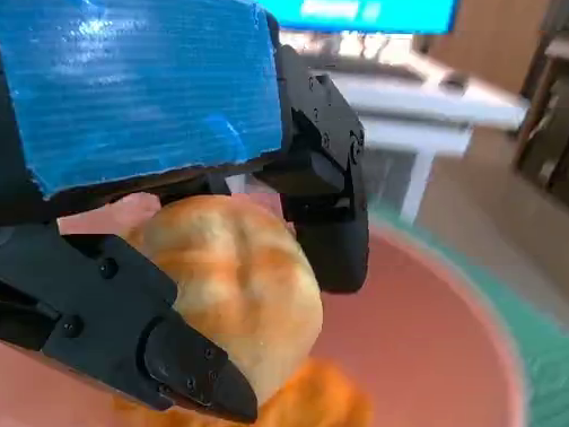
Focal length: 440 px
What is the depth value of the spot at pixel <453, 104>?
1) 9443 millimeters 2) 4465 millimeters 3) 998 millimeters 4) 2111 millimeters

3

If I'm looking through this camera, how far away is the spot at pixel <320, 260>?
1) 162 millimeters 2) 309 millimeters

1

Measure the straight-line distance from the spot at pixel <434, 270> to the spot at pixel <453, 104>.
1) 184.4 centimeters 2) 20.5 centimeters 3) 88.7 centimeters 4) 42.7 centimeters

3

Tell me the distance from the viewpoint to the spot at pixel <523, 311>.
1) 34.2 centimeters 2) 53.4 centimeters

1

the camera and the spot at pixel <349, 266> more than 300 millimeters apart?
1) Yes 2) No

2

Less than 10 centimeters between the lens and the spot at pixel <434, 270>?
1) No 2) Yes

1

